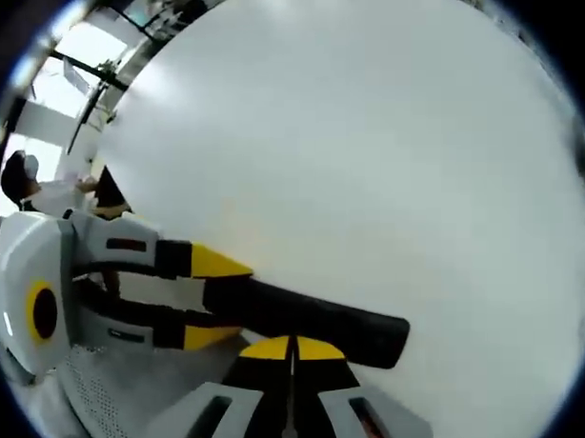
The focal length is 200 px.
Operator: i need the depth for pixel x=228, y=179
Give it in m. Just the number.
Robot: 0.172
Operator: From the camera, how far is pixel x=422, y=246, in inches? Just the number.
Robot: 4.6
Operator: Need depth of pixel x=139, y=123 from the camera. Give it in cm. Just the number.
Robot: 27.3
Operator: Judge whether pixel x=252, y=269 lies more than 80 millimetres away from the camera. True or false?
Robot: true
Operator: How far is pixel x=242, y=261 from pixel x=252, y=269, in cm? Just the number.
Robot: 1.2
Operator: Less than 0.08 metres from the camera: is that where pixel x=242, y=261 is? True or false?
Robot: false
